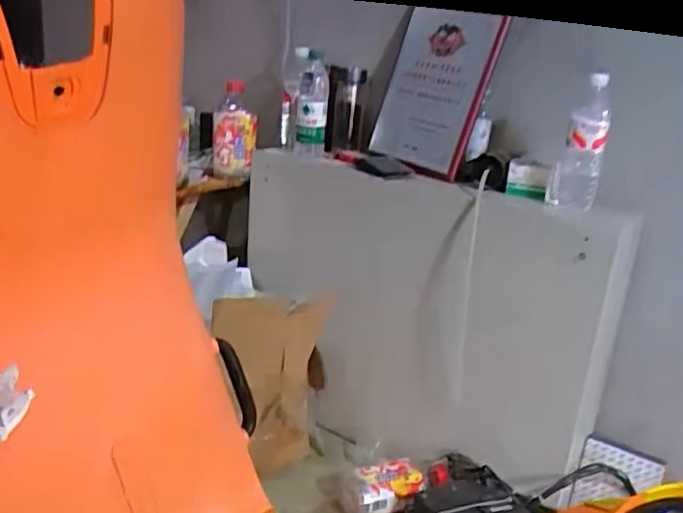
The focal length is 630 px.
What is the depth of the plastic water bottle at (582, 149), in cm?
108.5
